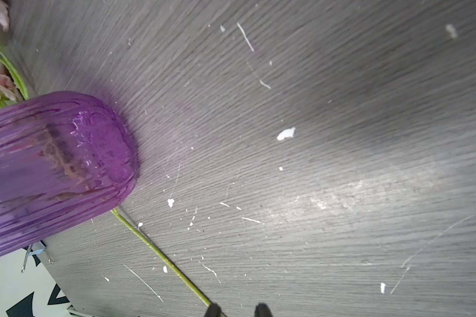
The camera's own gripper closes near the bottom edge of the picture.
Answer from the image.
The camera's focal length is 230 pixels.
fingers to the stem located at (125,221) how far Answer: 23.5 centimeters
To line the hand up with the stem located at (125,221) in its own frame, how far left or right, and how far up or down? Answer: 13.8 centimeters left, 8.1 centimeters down
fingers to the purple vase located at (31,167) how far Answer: 18.1 centimeters
